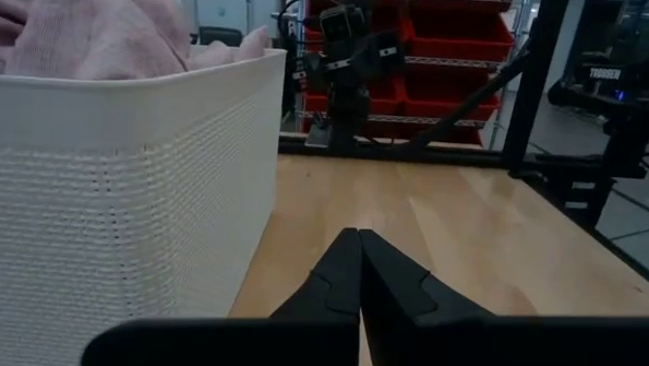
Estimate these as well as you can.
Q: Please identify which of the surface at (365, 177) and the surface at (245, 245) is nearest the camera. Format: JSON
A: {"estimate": "surface at (245, 245)"}
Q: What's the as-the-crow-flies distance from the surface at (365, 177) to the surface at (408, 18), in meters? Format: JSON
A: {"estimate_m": 1.581}
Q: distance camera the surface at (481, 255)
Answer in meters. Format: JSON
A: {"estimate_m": 0.438}
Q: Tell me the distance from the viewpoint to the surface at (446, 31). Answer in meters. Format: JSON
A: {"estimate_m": 2.007}
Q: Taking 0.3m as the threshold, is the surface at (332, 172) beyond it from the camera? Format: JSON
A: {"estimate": true}
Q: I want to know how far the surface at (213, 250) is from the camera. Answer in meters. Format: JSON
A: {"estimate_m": 0.240}
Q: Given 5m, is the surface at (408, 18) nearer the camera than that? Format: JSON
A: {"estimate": true}
